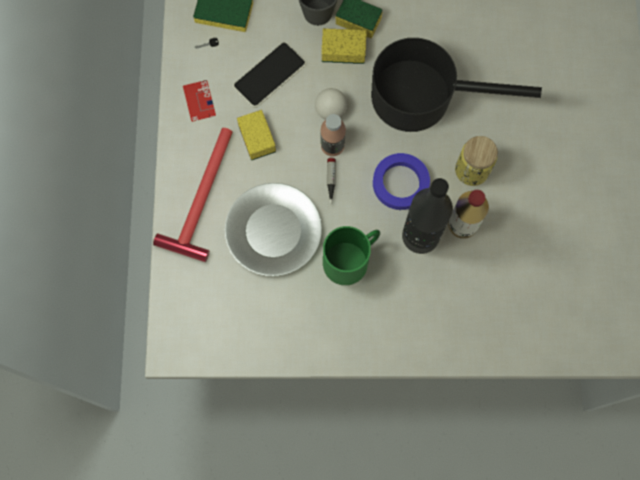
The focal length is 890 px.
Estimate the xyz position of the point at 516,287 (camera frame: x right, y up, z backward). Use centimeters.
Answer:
(38.8, -9.4, -176.1)

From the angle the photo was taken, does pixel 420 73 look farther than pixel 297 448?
No

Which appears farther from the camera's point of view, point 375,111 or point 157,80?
point 157,80

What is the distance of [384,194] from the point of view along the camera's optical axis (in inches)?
70.41

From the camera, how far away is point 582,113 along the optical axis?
1862 mm

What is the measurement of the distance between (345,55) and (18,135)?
686 mm

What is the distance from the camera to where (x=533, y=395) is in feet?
7.655

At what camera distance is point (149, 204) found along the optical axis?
2477 millimetres

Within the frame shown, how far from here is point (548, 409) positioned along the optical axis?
7.623ft

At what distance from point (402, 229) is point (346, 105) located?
27.9 centimetres

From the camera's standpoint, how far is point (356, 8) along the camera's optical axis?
74.22 inches

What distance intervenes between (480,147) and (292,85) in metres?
0.426

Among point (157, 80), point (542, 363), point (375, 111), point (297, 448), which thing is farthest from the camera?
point (157, 80)

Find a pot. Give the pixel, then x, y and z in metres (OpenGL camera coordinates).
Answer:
(424, 84), at (0.220, 0.327, -1.876)

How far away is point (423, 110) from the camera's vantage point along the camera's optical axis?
1860mm

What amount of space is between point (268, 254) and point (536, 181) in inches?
22.32

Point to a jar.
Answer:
(476, 160)

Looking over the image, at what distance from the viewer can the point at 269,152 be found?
1825mm

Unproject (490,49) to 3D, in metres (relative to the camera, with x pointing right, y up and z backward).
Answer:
(0.364, 0.407, -1.902)
